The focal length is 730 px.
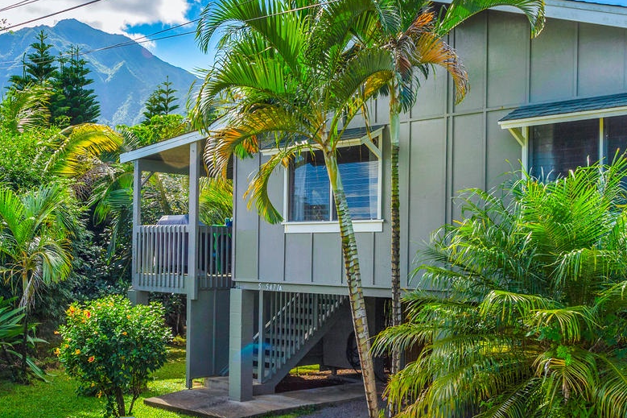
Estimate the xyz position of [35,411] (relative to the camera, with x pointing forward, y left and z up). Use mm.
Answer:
(9994, 4024, -2954)

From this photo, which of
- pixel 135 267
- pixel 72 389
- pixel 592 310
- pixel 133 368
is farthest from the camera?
pixel 135 267

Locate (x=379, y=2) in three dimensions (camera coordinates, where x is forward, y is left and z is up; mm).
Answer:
(7327, -614, 2007)

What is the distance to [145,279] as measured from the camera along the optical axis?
13.8 metres

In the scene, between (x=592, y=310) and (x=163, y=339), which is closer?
(x=592, y=310)

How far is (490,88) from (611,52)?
4.31 feet

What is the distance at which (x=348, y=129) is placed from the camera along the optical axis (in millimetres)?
10482

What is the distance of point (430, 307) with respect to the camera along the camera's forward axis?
5.71 meters

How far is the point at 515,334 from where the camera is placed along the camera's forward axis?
207 inches

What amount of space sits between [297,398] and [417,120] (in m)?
4.89

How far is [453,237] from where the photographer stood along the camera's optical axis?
6406 mm

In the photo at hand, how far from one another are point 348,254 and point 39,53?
95.1 ft

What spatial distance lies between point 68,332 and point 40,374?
12.1 ft

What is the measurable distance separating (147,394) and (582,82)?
794 cm

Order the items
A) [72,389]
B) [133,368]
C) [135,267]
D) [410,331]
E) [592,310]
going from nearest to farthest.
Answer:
[592,310] → [410,331] → [133,368] → [72,389] → [135,267]

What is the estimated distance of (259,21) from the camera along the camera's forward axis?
23.5ft

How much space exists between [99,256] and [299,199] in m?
6.28

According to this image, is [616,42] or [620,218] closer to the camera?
[620,218]

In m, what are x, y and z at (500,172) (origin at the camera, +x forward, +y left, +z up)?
(8.99, -2.15, 0.41)

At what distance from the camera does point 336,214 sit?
10503 mm

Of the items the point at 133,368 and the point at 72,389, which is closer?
the point at 133,368

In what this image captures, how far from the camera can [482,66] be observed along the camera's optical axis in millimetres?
9294

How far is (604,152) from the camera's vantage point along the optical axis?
27.3 feet
